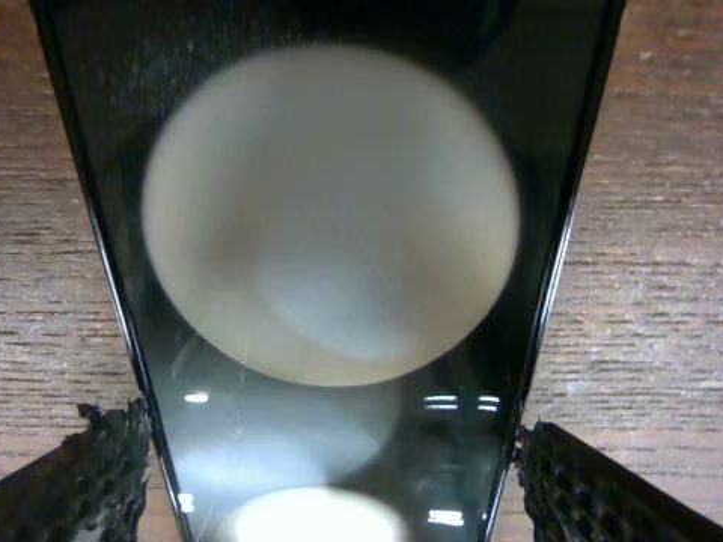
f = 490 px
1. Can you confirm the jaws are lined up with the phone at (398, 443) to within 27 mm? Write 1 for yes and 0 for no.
1
